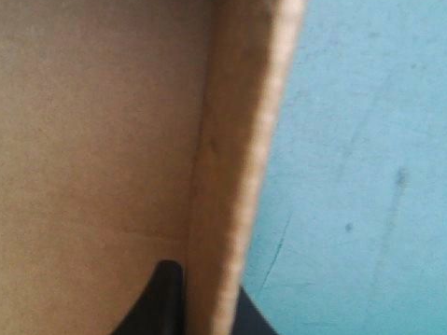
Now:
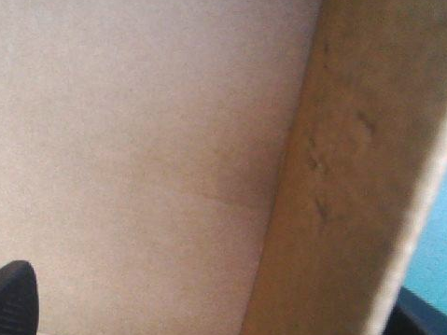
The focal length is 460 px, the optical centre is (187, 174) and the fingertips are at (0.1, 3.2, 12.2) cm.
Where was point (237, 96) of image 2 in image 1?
[146, 130]
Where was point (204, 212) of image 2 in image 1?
[126, 246]
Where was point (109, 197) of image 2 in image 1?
[28, 238]
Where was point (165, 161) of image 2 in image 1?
[82, 198]
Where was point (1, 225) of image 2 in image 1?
out of view
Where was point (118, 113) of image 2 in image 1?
[29, 153]
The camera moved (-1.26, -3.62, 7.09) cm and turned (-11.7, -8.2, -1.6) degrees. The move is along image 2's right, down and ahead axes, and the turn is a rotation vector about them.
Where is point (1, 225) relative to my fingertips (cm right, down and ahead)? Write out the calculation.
Match in image 1: out of view, so can't triangulate
Estimated depth ≈ 19.4 cm
Right of the camera = (x - centre x) · depth / focal length = (1 - 187) · 19.4 / 460 = -7.8 cm
Down from the camera = (y - centre y) · depth / focal length = (225 - 174) · 19.4 / 460 = 2.2 cm
From the fingertips = (right, down, depth) - fingertips = (-7.8, 2.2, 19.4) - (0.1, 3.2, 12.2) = (-7.9, -1.0, 7.2) cm
Would the fingertips close on that exact spot? no
